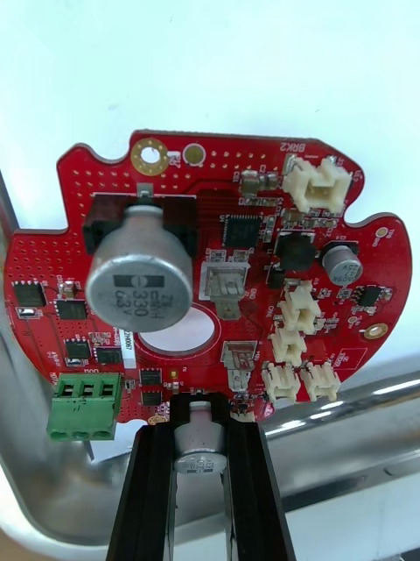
1. Could you estimate how far the point at (197,89) is from the camera? No need to be exact.
About 10 cm
2. What depth does the camera see the point at (23,104) at? No need to be exact.
About 10 cm
3. From the camera's point of view, is the point at (376,440) more than 8 cm away? True or false?
True
4. Camera-to-point at (195,56) range? No need to be exact.
About 10 cm
5. At what distance from the camera does the point at (32,105) appear? No need to be exact.
About 10 cm
6. From where this photo was taken, how far away is the point at (262,32)? No need to be exact.
About 10 cm
7. Guess how far the point at (108,370) is from the lens. No need to be exact.
About 11 cm
